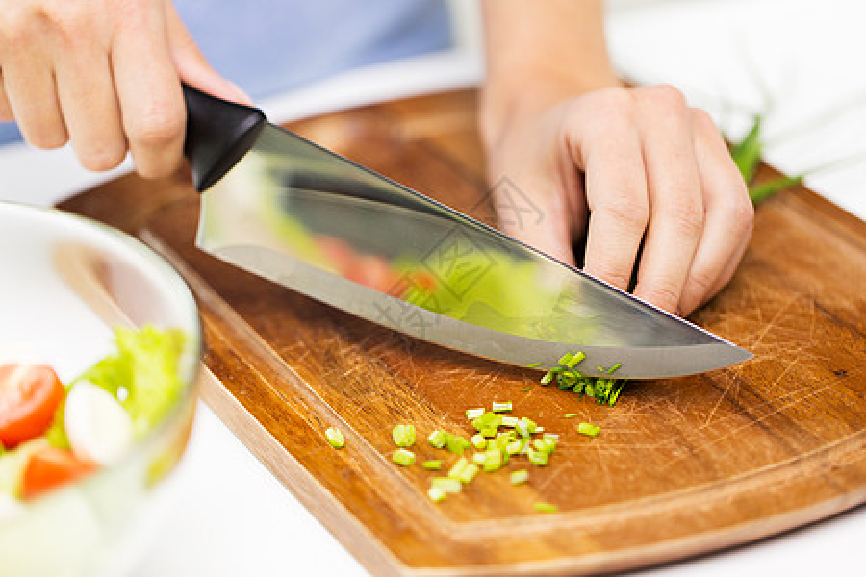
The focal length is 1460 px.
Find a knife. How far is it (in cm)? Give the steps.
Pixel: (414, 256)
Endpoints: (187, 156), (741, 360)
Span in the image = √((741 - 187)² + (360 - 156)²) = 590 px
Real span ≈ 22.3 cm
Distance = focal length · real span / span in the image = 1460 · 22.3 / 590 = 55.2 cm
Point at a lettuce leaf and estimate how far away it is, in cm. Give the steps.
Pixel: (143, 374)
Endpoints: (135, 435), (149, 326)
Span in the image = √((149 - 135)² + (435 - 326)²) = 110 px
Real span ≈ 3.4 cm
Distance = focal length · real span / span in the image = 1460 · 3.4 / 110 = 45.1 cm
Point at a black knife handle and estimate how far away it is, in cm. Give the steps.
Pixel: (218, 135)
Endpoints: (203, 191), (226, 102)
Span in the image = √((226 - 203)² + (191 - 102)²) = 92 px
Real span ≈ 3.5 cm
Distance = focal length · real span / span in the image = 1460 · 3.5 / 92 = 55.5 cm
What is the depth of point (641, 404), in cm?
52.1
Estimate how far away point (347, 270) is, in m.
0.56
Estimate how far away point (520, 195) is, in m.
0.60
